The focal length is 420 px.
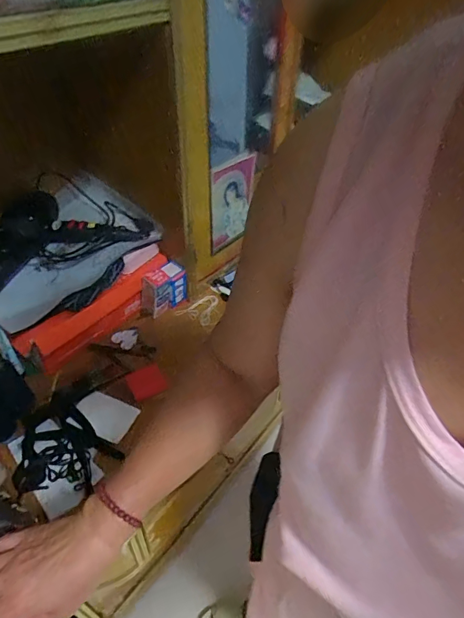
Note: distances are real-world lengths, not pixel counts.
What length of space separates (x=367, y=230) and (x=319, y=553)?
0.246 metres

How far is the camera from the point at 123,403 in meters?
0.723

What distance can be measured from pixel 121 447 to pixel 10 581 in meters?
0.326

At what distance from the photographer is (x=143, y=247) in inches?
32.29

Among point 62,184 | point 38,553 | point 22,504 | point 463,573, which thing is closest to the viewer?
point 463,573

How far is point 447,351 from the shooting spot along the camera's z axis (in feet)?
0.633

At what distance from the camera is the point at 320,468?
0.898 feet

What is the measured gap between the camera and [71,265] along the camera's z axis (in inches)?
30.32

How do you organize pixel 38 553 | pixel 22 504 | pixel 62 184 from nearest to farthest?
pixel 38 553 → pixel 22 504 → pixel 62 184

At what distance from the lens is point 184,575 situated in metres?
1.132

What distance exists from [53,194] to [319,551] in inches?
31.60

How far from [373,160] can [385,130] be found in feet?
0.044

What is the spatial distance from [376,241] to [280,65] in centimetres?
67.8

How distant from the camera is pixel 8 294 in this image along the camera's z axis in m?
0.721

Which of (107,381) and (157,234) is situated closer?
(107,381)

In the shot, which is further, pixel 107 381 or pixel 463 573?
pixel 107 381

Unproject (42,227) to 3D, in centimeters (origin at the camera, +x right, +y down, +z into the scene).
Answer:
(-35.4, -15.2, 77.5)

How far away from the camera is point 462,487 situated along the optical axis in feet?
0.651

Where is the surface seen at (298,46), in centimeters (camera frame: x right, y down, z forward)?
(12.0, -47.3, 74.9)

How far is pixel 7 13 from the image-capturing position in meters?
0.408

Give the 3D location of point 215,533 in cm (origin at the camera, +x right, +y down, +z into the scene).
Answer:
(-4.5, 63.6, 117.4)

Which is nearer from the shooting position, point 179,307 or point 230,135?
point 230,135

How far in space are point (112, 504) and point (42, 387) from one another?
0.436 m
